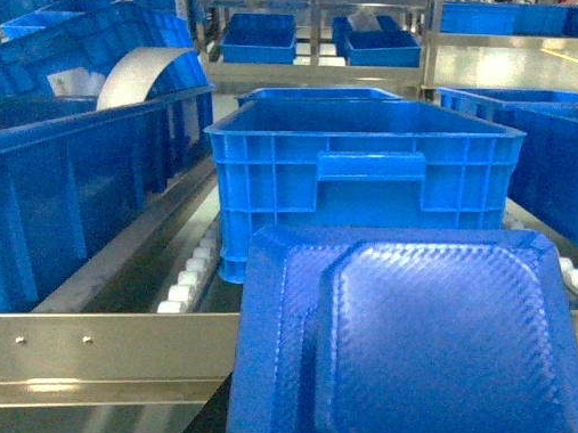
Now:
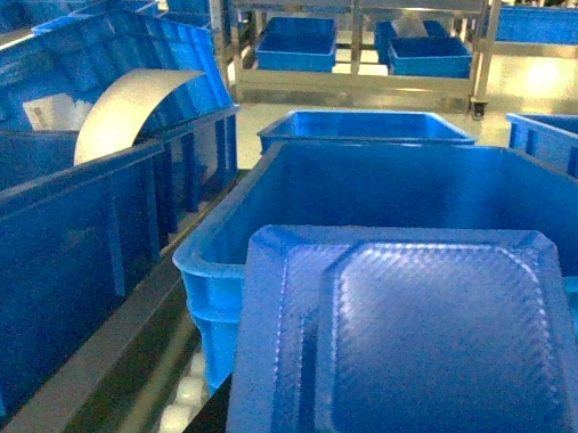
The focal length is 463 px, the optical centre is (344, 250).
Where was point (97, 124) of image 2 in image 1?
[116, 84]
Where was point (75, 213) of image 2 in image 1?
[116, 139]
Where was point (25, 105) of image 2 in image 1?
[49, 77]
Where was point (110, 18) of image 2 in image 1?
[117, 7]
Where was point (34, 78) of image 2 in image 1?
[58, 55]
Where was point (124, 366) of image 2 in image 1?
[156, 239]
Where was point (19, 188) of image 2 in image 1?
[89, 113]
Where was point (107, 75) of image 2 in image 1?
[116, 53]
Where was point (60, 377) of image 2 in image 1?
[117, 241]
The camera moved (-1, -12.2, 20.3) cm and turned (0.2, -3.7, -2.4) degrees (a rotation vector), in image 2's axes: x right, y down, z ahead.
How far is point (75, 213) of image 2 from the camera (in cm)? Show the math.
Same point in image 1: (116, 139)
Lens distortion: small
Without the rotation = (116, 139) rotated by (-0.2, 3.7, 2.4) degrees = (157, 135)
Parallax in x = 157 - 75 = 82 px
Pixels from centre = 157 - 344 = -187 px
Depth = (focal length * move right - pixels from centre * move ahead) / parallax = (463 * (-1) - (-187) * 20.3) / 82 = (-463 - (-3796.1)) / 82 = 3333.1 / 82 = 40.6 cm
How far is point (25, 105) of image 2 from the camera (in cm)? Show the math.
Same point in image 1: (49, 77)
Lens distortion: small
Without the rotation = (49, 77) rotated by (-0.2, 3.7, 2.4) degrees = (97, 74)
Parallax in x = 97 - 25 = 72 px
Pixels from centre = 97 - 344 = -247 px
Depth = (focal length * move right - pixels from centre * move ahead) / parallax = (463 * (-1) - (-247) * 20.3) / 72 = (-463 - (-5014.1)) / 72 = 4551.1 / 72 = 63.2 cm
